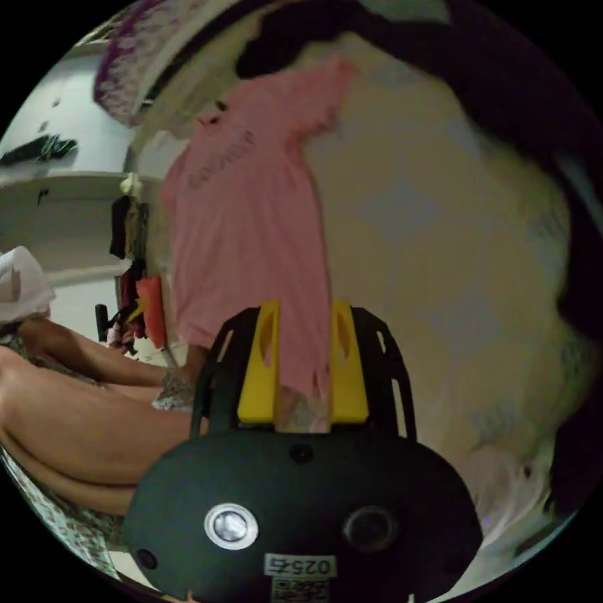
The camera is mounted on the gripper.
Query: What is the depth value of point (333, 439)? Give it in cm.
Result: roughly 4.7cm
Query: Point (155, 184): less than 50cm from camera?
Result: no
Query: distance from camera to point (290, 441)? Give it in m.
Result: roughly 0.046m
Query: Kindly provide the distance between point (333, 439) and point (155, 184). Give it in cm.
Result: roughly 129.8cm
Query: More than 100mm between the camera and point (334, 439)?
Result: no
